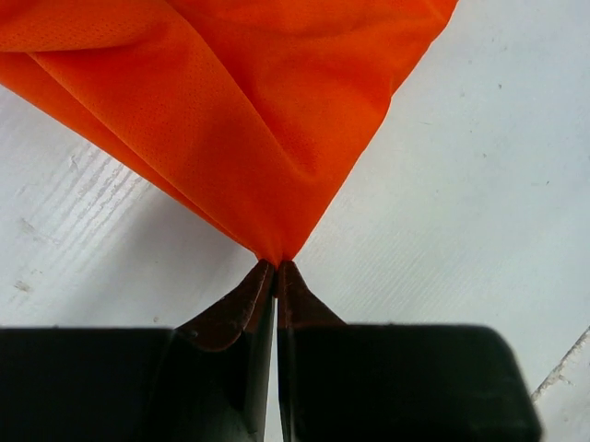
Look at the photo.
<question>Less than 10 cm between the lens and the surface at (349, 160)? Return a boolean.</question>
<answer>false</answer>
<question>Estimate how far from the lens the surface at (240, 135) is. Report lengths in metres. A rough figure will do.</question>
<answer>about 0.15 m</answer>
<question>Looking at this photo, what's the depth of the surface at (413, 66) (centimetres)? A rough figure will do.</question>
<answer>about 18 cm</answer>
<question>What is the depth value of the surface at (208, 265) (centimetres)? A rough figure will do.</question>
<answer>about 19 cm</answer>
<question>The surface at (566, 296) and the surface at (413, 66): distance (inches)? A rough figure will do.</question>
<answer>about 8 in</answer>
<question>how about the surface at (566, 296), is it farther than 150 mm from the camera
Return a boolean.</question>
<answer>true</answer>
